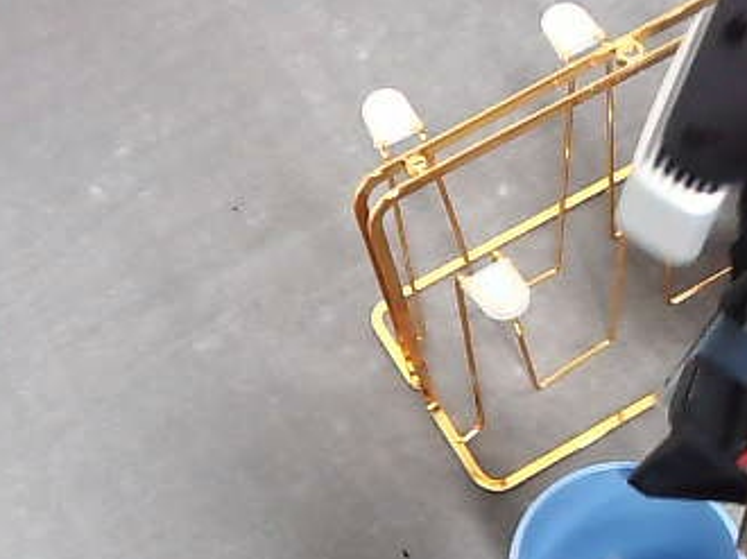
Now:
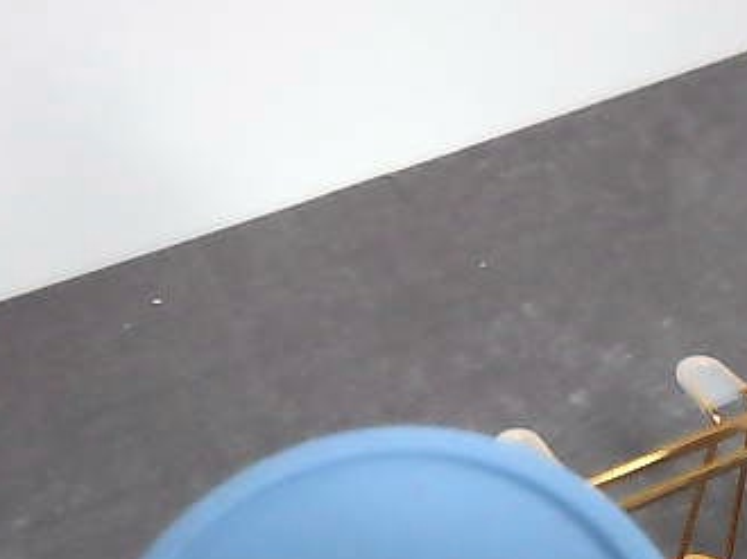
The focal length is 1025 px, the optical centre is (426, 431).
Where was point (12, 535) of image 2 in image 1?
[118, 163]
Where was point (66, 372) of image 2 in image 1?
[126, 10]
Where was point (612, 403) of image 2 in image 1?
out of view
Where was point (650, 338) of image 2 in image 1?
out of view
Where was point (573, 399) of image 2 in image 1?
out of view
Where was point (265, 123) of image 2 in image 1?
out of view
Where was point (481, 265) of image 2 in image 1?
out of view
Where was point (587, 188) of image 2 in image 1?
out of view
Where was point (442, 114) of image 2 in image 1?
out of view
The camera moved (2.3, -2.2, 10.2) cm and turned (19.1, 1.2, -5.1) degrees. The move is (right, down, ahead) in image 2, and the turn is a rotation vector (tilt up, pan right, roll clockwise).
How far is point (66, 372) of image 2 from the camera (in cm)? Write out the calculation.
Match in image 1: (126, 10)
Lens distortion: small
With the camera's turn undone = (126, 10) rotated by (-19.1, -1.2, 5.1) degrees = (148, 348)
Parallax in x = 148 - 66 = 82 px
Pixels from centre = 148 - 426 = -278 px
Depth = (focal length · move right - pixels from centre · move ahead) / parallax = (1025 · 2.3 - (-278) · 10.2) / 82 = (2357.5 - (-2835.6)) / 82 = 5193.1 / 82 = 63.3 cm
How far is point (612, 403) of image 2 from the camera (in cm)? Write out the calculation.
Match in image 1: out of view, so can't triangulate
Estimated depth ≈ 58.6 cm
